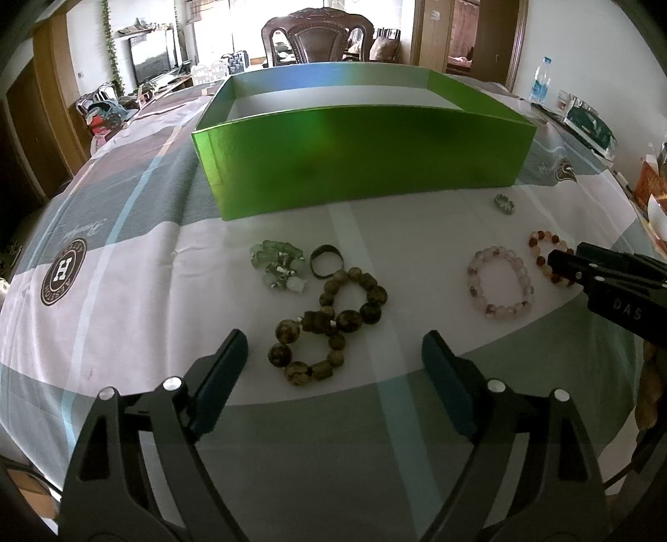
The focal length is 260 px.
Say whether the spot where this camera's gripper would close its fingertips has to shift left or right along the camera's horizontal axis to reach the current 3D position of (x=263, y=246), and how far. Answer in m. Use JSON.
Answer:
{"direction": "left", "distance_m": 0.041}

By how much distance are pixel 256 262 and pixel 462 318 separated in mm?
123

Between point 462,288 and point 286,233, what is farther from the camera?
point 286,233

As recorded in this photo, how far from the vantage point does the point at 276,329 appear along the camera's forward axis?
11.7 cm

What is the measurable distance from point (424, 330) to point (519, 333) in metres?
0.064

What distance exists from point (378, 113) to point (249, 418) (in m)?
0.177

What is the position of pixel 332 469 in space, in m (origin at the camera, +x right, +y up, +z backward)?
(-0.001, -0.088, -0.084)

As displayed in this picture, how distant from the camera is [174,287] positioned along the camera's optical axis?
0.455 feet

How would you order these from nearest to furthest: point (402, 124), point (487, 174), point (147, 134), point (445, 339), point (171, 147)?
point (445, 339) < point (402, 124) < point (487, 174) < point (171, 147) < point (147, 134)

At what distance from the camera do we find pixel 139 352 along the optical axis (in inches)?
4.32

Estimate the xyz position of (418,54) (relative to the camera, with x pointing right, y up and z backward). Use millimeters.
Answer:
(730, 1812, -1578)

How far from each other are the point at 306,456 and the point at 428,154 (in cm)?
19.7

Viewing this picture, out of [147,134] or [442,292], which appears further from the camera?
[147,134]

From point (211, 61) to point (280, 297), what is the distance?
205.76 inches

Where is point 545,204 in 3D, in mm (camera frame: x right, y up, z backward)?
(228, 65, -201)

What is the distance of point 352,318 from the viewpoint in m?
0.120

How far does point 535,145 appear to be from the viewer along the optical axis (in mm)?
312

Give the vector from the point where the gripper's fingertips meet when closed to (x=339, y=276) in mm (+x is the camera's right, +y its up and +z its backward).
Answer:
(3, 28, -10)

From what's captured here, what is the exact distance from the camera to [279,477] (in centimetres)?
8.1

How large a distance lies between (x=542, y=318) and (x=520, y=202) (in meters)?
0.129

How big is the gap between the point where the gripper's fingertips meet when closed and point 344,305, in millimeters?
15

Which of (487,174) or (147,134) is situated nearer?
(487,174)

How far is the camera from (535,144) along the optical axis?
0.312m

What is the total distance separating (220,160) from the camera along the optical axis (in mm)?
133

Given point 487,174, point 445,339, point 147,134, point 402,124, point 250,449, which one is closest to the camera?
point 250,449

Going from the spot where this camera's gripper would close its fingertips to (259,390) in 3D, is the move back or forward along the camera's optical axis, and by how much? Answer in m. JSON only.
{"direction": "back", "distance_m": 0.025}

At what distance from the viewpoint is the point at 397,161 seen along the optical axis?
16.5 cm
